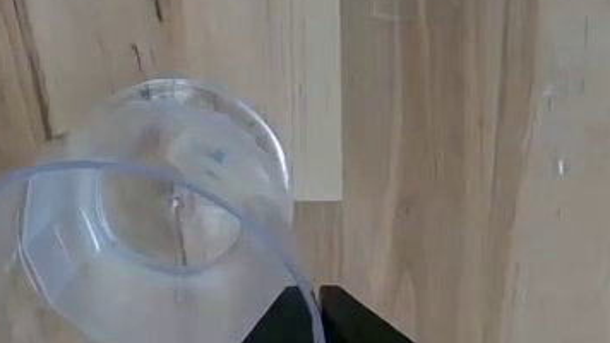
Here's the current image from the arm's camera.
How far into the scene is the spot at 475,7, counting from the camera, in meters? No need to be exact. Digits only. 0.16
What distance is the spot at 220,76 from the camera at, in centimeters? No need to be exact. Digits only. 17
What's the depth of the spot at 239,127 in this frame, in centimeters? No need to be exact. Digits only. 17
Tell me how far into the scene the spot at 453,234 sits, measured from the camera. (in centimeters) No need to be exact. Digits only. 17
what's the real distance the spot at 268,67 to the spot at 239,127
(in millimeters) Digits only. 20
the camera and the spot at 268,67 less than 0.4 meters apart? yes
